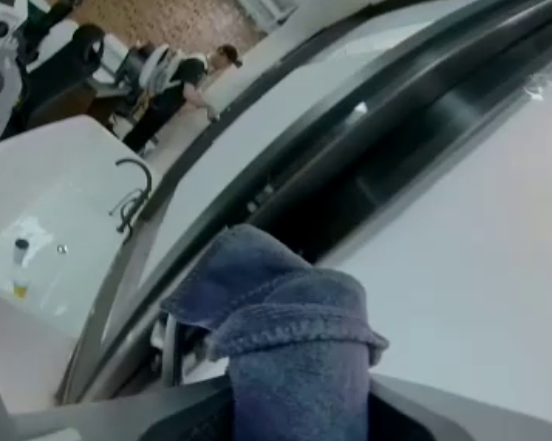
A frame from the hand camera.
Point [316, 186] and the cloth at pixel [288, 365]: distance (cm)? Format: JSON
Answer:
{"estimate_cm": 19.1}
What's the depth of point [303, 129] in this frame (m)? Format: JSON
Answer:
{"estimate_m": 0.266}
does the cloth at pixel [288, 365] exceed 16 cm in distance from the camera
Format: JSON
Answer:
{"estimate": false}
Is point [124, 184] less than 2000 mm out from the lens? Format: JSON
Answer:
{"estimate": true}
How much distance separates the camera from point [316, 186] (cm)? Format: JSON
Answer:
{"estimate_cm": 23.7}
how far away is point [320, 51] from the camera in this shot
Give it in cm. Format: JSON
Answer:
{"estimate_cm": 153.4}
